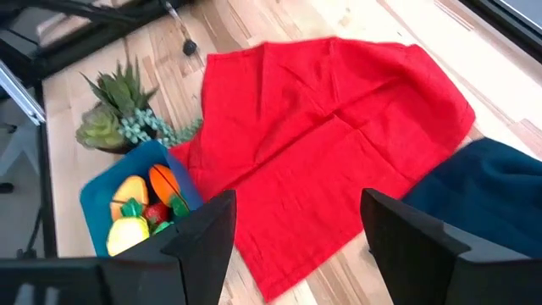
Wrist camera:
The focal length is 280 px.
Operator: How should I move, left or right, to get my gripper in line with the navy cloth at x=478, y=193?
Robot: right
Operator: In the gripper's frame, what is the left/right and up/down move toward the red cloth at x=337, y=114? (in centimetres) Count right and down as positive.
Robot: [+7.5, +3.1]
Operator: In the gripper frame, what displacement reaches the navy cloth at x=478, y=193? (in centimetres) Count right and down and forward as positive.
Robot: [+21.2, +9.2, +17.0]
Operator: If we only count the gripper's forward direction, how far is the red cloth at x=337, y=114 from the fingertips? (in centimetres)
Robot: 28.7
